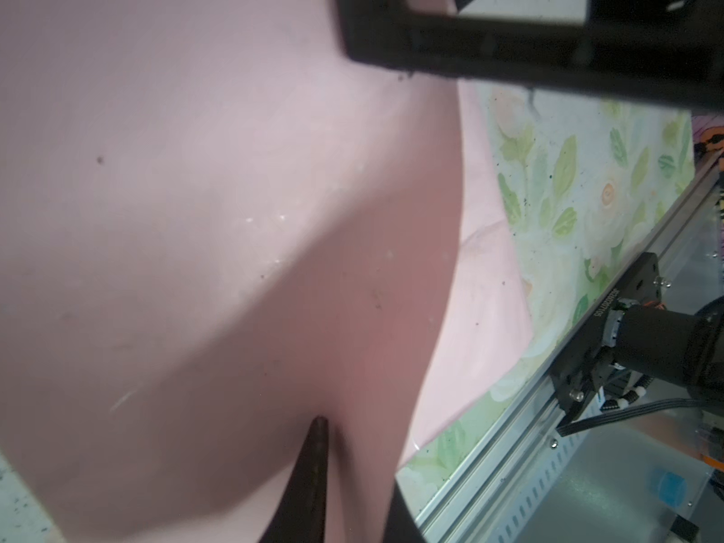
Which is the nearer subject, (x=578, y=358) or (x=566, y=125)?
(x=566, y=125)

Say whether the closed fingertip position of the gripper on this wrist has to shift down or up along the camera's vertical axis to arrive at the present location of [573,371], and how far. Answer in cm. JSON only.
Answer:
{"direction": "down", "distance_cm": 4.3}

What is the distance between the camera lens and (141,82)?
0.194 ft

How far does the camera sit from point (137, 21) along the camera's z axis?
2.21 inches

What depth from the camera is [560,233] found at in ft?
0.939

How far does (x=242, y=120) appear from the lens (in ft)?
0.220

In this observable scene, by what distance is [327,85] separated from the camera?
7.1cm

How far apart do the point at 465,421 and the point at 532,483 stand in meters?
0.132

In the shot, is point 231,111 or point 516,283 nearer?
point 231,111

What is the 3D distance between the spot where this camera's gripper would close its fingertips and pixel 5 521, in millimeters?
149

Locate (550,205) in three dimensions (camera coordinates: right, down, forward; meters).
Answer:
(0.162, -0.054, 0.273)

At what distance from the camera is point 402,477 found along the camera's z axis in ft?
0.750

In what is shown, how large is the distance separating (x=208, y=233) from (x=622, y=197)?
40.9 cm

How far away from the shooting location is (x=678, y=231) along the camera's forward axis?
0.412 meters

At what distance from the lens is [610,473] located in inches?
15.81

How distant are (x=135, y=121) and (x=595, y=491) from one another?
0.533 meters

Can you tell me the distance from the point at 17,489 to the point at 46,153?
0.145 m

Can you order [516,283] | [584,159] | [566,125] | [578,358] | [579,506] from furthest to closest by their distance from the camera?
[579,506] → [578,358] → [584,159] → [566,125] → [516,283]

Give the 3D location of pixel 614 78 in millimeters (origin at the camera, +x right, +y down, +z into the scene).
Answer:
(44, -31, 55)

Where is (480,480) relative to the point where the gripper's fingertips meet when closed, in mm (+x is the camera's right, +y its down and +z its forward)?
(108, 120, 180)

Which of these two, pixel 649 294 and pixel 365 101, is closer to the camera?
pixel 365 101

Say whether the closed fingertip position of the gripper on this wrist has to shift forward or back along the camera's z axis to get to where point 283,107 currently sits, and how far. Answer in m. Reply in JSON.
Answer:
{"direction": "back", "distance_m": 0.026}

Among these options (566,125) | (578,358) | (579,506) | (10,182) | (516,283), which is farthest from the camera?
(579,506)

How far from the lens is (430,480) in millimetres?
244

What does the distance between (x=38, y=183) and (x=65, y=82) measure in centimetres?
2.0

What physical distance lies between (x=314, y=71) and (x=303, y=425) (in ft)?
0.340

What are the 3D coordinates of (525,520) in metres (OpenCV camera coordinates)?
(0.159, 0.228, 0.318)
